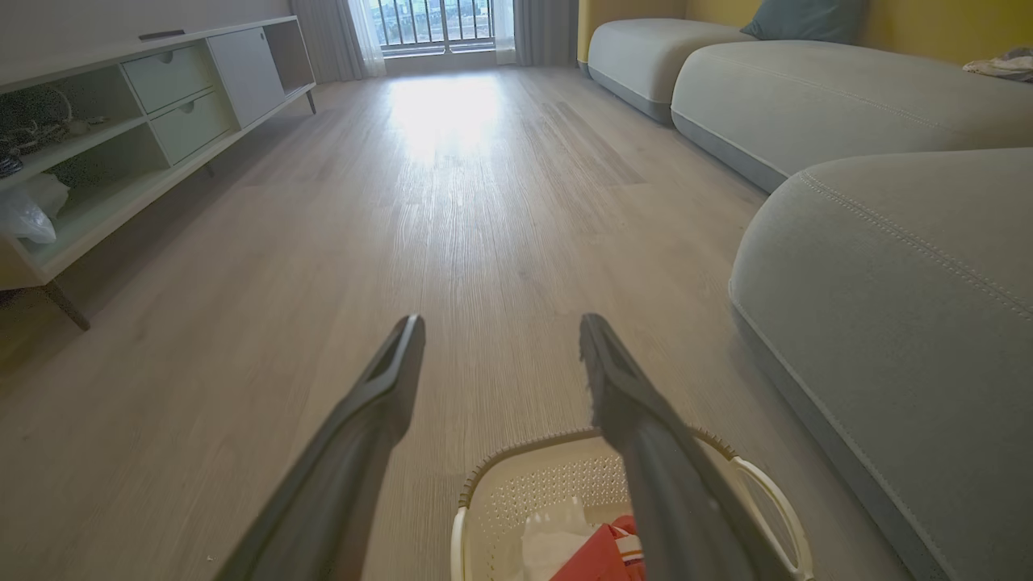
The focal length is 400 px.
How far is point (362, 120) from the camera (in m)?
2.07
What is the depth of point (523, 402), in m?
0.64
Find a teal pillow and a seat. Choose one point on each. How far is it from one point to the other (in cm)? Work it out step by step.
Teal pillow: pixel (769, 27), depth ≈ 149.6 cm
Seat: pixel (640, 49), depth ≈ 178.1 cm
Offset in the image plane ≈ 42.5 cm
Depth offset = 178.1 − 149.6 = 28.5 cm
Total distance = √(offset in the image plane² + depth offset²) = √(42.5² + 28.5²) = 51.2 cm
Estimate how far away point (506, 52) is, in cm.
315.6
